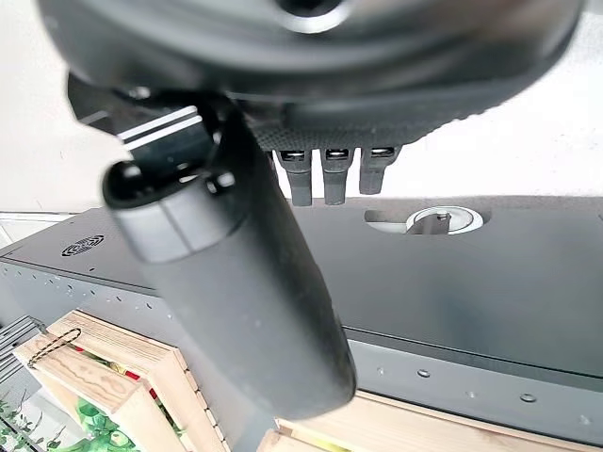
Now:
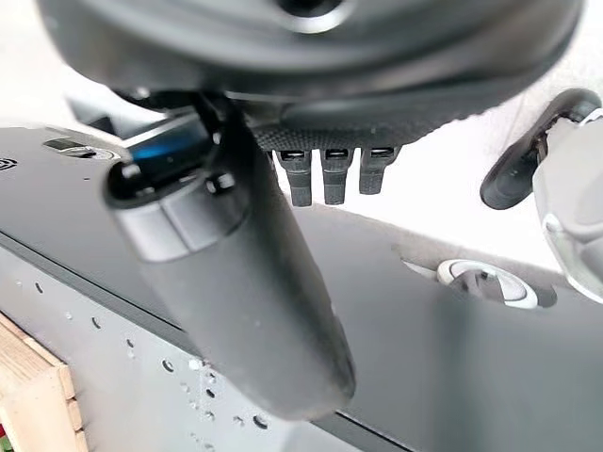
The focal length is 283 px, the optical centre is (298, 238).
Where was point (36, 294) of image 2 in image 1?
[146, 310]
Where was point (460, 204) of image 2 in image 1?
[410, 167]
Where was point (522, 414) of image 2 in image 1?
[434, 299]
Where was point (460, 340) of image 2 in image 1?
[405, 267]
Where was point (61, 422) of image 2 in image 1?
[184, 381]
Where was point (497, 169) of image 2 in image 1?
hidden
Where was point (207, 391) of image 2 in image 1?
hidden
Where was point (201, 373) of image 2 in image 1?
hidden
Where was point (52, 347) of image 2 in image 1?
[165, 341]
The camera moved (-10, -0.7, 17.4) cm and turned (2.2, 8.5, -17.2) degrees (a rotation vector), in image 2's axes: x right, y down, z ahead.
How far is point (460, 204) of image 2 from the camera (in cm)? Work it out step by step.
Same point in image 1: (410, 167)
Lens distortion: small
With the camera's turn undone = (410, 167) rotated by (-2.2, -8.5, 17.2) degrees = (377, 210)
Parallax in x = 377 - 460 = -83 px
Pixels from centre = 377 - 298 = 79 px
Depth = (focal length * move right - pixels from centre * move ahead) / parallax = (283 * (-10) - 79 * 17.4) / (-83) = (-2830 - 1374.6) / (-83) = -4204.6 / (-83) = 50.7 cm
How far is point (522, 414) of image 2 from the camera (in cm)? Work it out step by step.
Same point in image 1: (434, 299)
Lens distortion: small
With the camera's turn undone = (434, 299) rotated by (-2.2, -8.5, 17.2) degrees = (363, 337)
Parallax in x = 363 - 522 = -159 px
Pixels from centre = 363 - 298 = 65 px
Depth = (focal length * move right - pixels from centre * move ahead) / parallax = (283 * (-10) - 65 * 17.4) / (-159) = (-2830 - 1131) / (-159) = -3961 / (-159) = 24.9 cm
